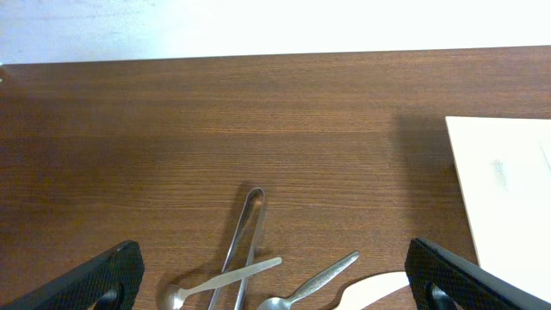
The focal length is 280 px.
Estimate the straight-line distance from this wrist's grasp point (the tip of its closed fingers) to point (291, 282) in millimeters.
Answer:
220

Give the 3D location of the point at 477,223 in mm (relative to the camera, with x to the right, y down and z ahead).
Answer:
(189, 63, 260)

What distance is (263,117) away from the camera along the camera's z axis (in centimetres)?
39.1

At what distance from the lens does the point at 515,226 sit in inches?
11.44

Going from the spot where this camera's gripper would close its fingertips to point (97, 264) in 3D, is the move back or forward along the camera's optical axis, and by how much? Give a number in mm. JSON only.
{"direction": "back", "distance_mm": 21}

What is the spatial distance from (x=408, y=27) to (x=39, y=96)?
1.882 ft

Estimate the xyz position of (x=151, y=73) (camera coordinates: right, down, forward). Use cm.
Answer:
(-20.0, -13.1, 44.4)

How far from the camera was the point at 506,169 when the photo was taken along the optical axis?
0.302m

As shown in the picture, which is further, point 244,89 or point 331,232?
point 244,89

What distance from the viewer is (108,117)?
408 mm

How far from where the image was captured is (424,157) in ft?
1.144

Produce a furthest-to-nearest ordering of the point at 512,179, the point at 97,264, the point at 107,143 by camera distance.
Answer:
the point at 107,143, the point at 512,179, the point at 97,264

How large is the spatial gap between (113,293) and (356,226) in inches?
10.79

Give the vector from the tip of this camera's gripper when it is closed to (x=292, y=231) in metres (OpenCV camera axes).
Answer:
(0.019, 0.051, 0.221)

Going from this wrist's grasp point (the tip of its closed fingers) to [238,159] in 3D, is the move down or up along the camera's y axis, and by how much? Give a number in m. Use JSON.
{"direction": "up", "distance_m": 0.029}

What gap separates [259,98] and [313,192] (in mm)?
161

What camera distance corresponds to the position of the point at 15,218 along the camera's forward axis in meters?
0.343

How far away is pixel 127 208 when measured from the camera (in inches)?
13.39

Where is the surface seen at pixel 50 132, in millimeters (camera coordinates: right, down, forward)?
(-330, -35, 403)

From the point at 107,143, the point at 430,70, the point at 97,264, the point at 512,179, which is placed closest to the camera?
the point at 97,264

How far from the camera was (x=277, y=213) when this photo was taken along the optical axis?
32.7 cm

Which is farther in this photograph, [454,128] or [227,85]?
[227,85]

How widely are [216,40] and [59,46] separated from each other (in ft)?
0.840

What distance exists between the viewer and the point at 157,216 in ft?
1.095

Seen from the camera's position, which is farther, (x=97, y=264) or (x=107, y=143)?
(x=107, y=143)

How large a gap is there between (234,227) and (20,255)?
9.89 inches

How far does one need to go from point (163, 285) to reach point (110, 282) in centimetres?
25.3
